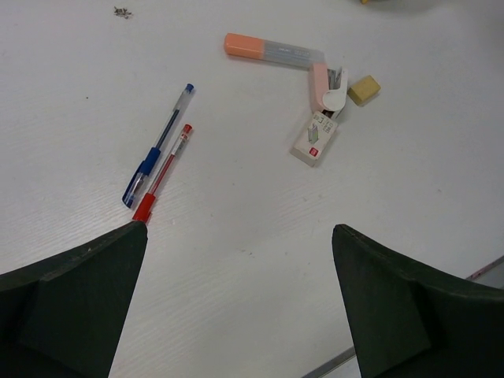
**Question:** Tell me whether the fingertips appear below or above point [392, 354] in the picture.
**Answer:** The fingertips appear above point [392, 354] in the picture.

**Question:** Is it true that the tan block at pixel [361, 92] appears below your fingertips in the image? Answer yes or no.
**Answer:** No.

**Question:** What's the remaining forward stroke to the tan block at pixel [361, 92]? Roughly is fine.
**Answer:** The along-axis distance from the fingertips to the tan block at pixel [361, 92] works out to 233 millimeters.

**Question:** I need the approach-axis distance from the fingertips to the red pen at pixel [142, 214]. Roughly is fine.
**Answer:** Projected onto the approach axis, the distance from the fingertips to the red pen at pixel [142, 214] comes to 89 millimeters.

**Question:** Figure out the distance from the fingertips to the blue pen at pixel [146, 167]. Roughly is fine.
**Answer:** Right now, the blue pen at pixel [146, 167] is 187 millimeters from the gripper tips.

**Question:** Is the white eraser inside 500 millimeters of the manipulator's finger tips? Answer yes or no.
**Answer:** Yes

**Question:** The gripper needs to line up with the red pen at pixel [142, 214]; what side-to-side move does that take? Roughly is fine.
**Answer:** Laterally, the red pen at pixel [142, 214] lies away from the gripper tips by 96 millimeters left.

